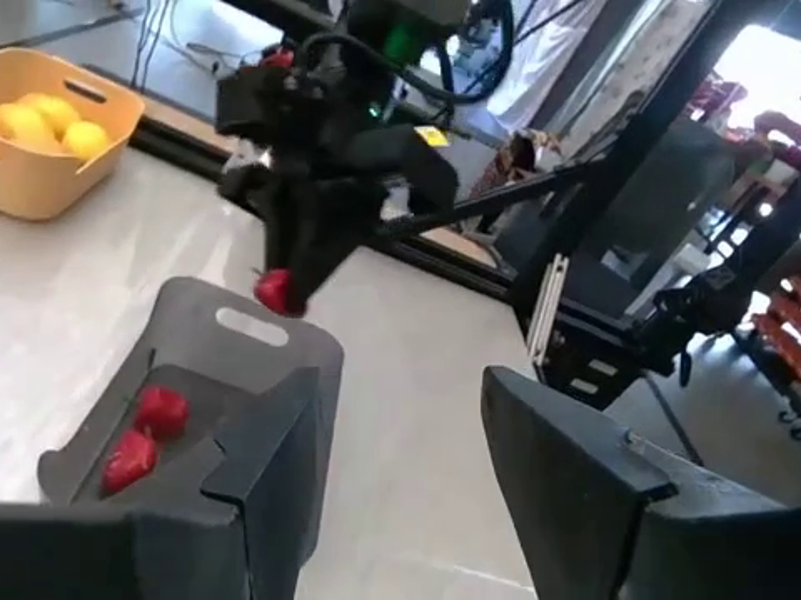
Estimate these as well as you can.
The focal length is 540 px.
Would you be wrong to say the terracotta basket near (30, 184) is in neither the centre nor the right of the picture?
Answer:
no
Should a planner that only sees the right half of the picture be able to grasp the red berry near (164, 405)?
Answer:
no
